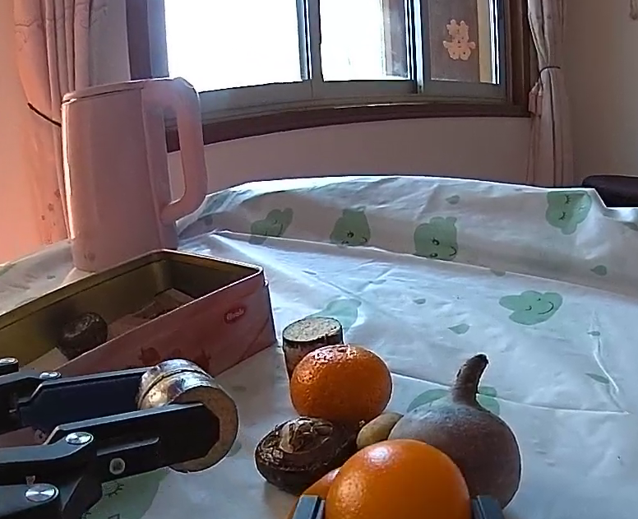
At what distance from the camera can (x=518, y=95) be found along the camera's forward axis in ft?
7.328

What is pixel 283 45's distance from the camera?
157.9 centimetres

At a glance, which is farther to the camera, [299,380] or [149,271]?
[149,271]

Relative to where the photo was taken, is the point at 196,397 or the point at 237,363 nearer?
the point at 196,397

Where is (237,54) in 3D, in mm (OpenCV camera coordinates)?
(-268, -652, 1489)

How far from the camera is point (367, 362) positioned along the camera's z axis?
225 millimetres

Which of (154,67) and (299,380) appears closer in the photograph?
(299,380)

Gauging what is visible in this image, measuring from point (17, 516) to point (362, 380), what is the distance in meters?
0.161

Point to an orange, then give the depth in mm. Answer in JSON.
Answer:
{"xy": [398, 516], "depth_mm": 96}

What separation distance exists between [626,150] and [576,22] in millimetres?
731

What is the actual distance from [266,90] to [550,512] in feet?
5.010

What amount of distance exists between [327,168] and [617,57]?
165.2 cm

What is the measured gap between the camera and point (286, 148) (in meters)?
1.549

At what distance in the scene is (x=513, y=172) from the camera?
2.261 metres

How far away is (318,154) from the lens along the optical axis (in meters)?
1.623

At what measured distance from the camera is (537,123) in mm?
2215

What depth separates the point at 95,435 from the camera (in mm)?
127

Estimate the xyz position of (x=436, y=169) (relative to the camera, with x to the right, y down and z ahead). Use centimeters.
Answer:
(45.1, -36.8, 196.2)
